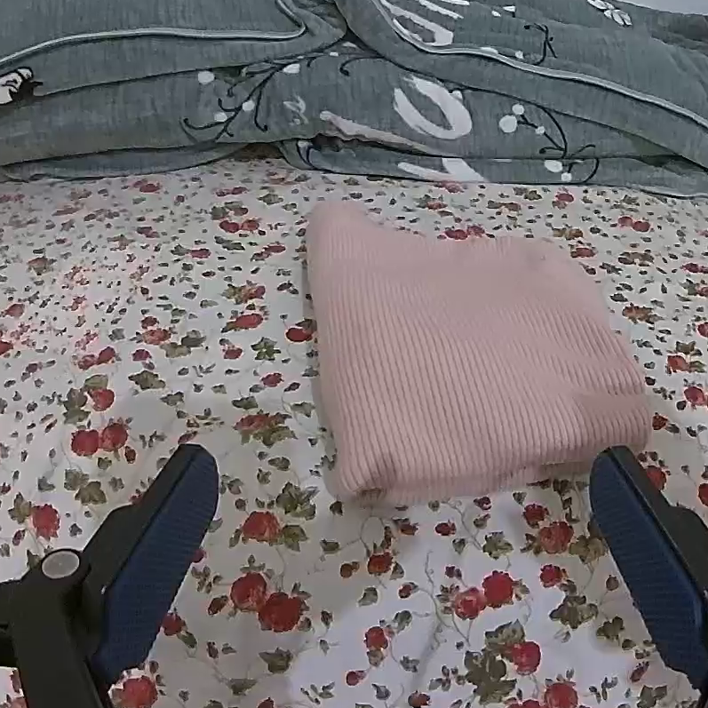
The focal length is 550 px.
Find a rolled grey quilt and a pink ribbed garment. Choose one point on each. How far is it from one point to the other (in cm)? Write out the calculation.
Rolled grey quilt: at (280, 89), depth ≈ 57.1 cm
Pink ribbed garment: at (466, 346), depth ≈ 31.7 cm
Gap in the image plane ≈ 32.1 cm
Depth gap = 57.1 − 31.7 = 25.4 cm
Distance = √(gap in the image plane² + depth gap²) = √(32.1² + 25.4²) = 40.9 cm
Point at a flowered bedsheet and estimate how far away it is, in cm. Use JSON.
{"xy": [13, 364], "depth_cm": 34.4}
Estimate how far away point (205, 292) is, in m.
0.439
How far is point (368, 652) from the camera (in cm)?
23.7
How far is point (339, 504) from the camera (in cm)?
29.2
